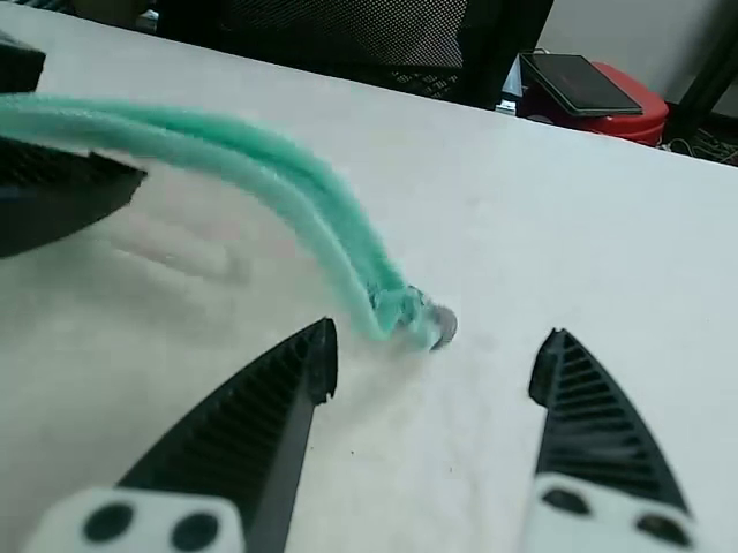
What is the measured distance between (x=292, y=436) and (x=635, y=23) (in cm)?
216.5

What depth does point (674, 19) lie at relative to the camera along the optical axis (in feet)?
5.986

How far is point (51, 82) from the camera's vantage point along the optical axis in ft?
1.298

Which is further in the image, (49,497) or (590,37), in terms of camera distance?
(590,37)

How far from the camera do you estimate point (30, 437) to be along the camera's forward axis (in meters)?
0.204

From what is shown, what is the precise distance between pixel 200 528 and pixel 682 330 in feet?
1.087

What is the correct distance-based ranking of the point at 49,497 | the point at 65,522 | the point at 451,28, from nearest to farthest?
the point at 65,522 < the point at 49,497 < the point at 451,28

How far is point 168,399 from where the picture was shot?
0.224m

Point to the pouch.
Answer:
[232, 143]

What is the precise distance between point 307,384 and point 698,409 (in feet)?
0.827

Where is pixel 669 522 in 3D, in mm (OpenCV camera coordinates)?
(41, 35, 74)

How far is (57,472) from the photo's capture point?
0.642ft

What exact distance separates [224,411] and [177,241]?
0.712ft

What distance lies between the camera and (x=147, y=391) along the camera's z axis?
0.739 feet

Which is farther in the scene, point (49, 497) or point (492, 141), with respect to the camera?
point (492, 141)

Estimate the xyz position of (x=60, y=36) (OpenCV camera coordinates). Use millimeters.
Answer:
(-280, -211, 455)

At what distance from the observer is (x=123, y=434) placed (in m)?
0.210

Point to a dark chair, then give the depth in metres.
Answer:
(347,35), 0.586 metres

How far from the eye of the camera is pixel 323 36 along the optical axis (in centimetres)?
58.9
